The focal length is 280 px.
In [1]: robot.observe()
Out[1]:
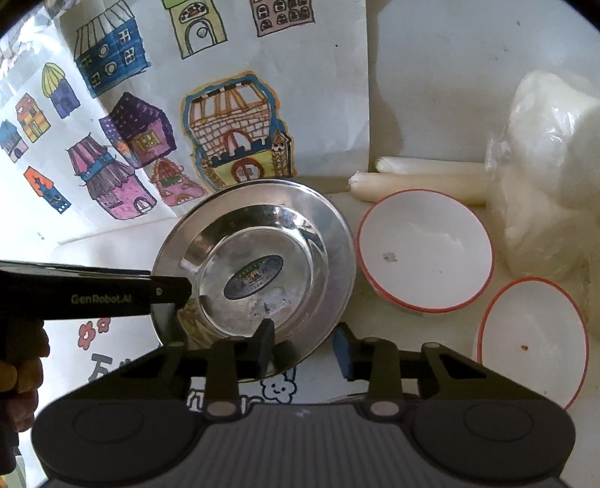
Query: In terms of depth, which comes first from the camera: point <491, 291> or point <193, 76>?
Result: Point <193, 76>
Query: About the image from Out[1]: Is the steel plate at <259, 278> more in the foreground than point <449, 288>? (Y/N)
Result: N
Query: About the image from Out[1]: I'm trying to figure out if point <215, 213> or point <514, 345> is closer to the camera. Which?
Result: Point <514, 345>
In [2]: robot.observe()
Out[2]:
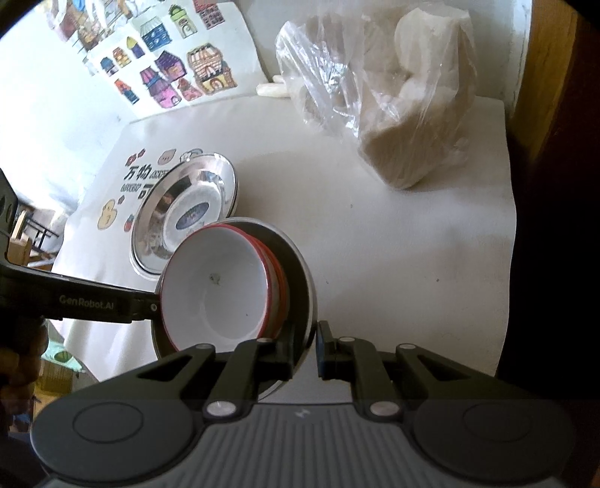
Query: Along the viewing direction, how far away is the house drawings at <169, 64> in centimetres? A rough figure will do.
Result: 36 cm
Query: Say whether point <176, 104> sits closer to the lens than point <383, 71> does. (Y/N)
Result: N
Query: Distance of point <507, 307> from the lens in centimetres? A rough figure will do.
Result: 18 cm
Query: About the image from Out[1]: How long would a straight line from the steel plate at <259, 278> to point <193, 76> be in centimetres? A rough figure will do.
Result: 15 cm
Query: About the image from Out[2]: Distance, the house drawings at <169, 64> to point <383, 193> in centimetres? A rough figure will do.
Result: 44 cm
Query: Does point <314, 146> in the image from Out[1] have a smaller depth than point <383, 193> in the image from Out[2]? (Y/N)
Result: Y
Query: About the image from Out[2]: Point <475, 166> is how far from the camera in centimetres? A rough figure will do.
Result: 23 cm
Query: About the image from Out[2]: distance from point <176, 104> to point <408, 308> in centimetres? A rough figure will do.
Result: 56 cm
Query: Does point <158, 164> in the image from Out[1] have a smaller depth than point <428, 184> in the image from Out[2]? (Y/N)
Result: Y
